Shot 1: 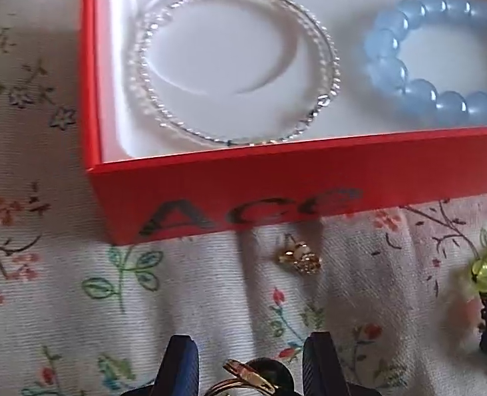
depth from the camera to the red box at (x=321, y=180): 134 millimetres
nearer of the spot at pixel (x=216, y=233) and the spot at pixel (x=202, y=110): The spot at pixel (x=202, y=110)
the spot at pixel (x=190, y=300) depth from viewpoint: 153 millimetres
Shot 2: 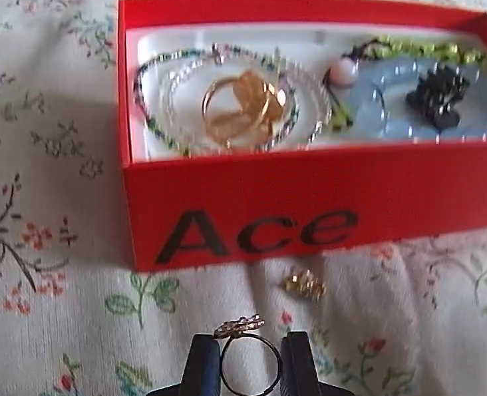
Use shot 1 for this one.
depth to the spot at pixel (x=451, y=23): 161 millimetres
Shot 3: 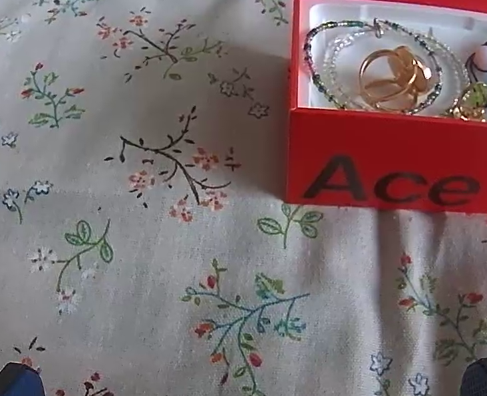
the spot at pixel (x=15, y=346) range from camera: 168 millimetres
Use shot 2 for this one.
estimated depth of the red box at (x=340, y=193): 157 millimetres
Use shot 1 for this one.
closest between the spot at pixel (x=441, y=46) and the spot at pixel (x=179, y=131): The spot at pixel (x=179, y=131)
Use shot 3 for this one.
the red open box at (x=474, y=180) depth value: 180 millimetres
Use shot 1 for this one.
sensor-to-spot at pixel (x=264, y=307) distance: 157 millimetres
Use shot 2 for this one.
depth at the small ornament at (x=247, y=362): 157 millimetres
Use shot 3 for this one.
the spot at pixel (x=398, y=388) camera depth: 163 millimetres
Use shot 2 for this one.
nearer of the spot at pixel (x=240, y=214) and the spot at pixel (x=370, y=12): The spot at pixel (x=240, y=214)
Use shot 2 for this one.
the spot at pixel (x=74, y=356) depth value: 146 millimetres
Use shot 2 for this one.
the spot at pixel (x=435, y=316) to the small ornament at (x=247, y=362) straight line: 71 millimetres
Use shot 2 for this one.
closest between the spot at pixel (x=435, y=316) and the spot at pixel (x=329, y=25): The spot at pixel (x=435, y=316)
